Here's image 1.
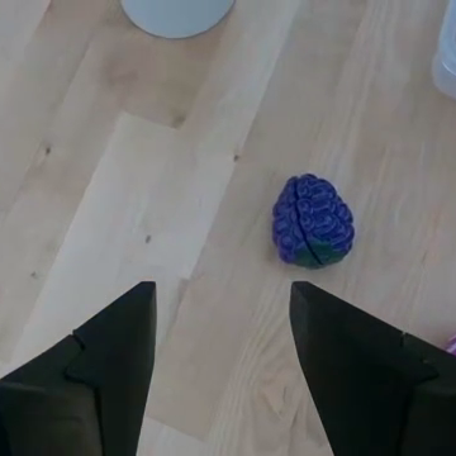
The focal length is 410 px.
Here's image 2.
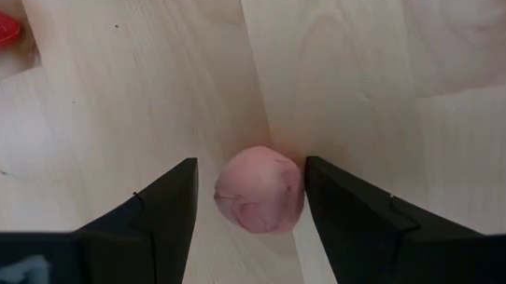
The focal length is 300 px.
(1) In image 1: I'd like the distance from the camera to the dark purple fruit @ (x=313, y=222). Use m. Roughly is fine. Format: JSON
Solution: {"result_m": 0.24}
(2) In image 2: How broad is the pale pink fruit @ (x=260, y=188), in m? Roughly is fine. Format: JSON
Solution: {"result_m": 0.03}
